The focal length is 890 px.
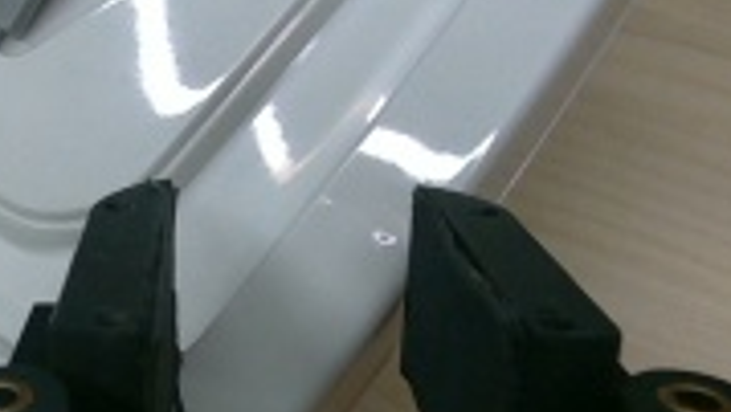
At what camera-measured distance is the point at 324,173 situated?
10.8 centimetres

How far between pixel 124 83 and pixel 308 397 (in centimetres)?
5.2

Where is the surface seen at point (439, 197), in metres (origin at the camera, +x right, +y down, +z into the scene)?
(0.007, -0.001, 0.096)

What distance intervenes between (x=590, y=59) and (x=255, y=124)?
45mm

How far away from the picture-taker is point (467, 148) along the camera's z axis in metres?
0.105

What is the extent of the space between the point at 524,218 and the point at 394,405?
0.066 metres

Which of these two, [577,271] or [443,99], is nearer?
[443,99]

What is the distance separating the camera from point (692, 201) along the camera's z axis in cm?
26.4

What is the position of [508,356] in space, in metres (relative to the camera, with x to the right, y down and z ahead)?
(0.011, 0.012, 0.073)

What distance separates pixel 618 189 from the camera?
266 millimetres

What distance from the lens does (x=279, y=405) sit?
0.094 meters

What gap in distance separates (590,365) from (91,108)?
0.248 feet

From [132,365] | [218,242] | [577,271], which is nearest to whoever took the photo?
[132,365]

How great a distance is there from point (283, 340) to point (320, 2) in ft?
0.164

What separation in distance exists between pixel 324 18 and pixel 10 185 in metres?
0.049

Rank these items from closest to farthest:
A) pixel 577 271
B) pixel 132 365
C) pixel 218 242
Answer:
pixel 132 365 → pixel 218 242 → pixel 577 271

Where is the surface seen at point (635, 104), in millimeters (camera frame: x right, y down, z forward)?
(78, -30, 279)

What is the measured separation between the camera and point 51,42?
125mm

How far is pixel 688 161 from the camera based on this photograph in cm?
27.0

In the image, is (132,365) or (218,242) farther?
(218,242)

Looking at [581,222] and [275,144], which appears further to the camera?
[581,222]

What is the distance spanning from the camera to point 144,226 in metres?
0.084

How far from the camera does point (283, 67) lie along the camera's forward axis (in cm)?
12.0
